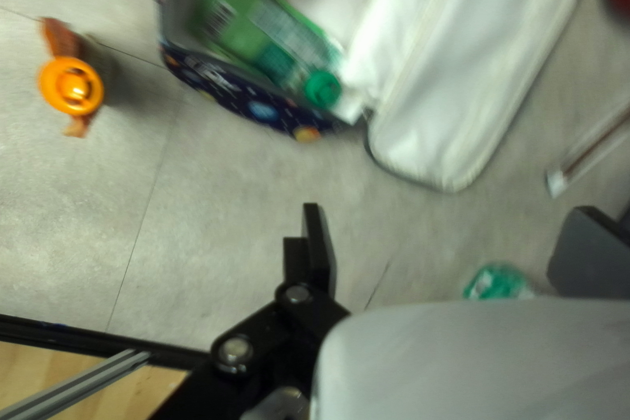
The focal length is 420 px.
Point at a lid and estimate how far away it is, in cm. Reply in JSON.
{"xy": [72, 86], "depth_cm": 23.9}
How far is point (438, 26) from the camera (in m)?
0.378
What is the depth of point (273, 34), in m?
0.369
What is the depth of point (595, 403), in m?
0.063
